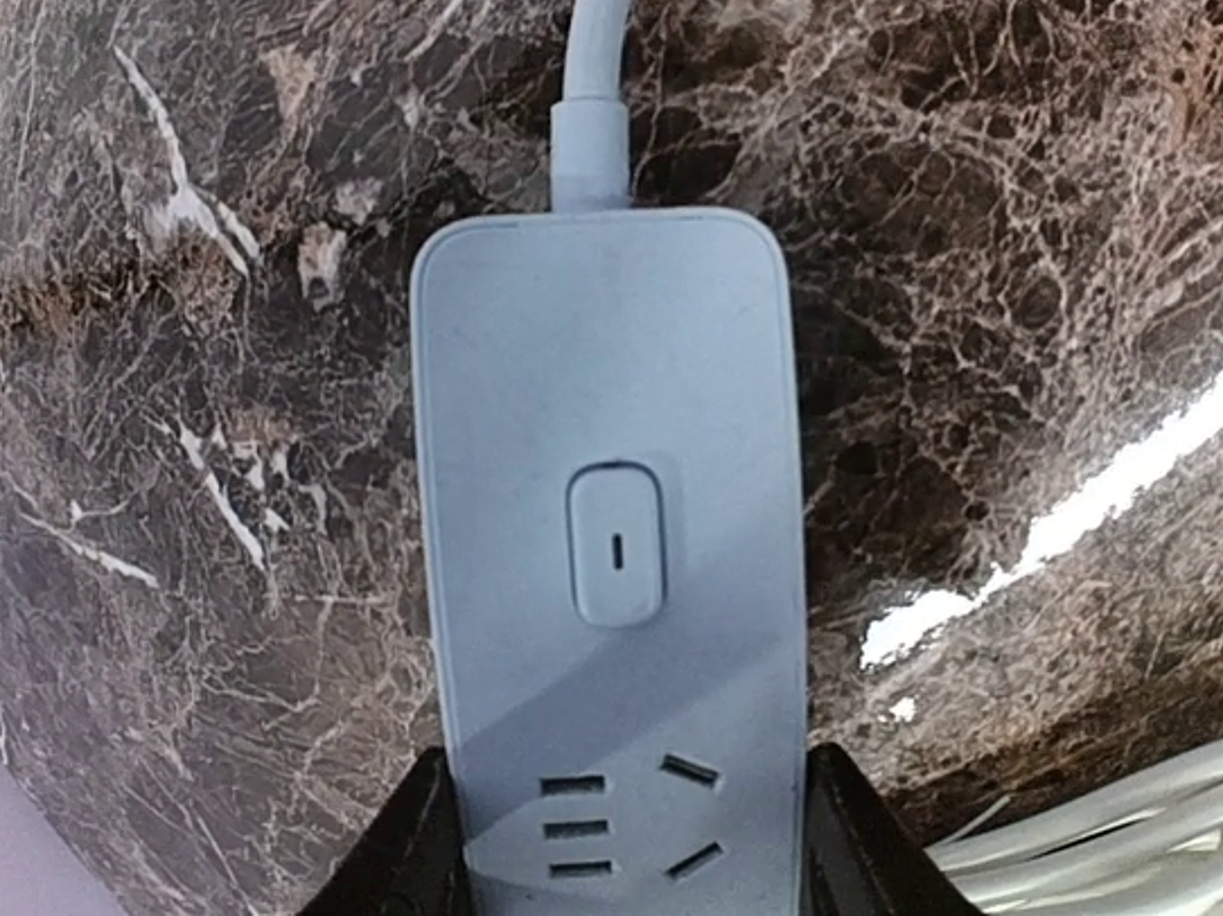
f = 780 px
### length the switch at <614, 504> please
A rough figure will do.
2 centimeters.

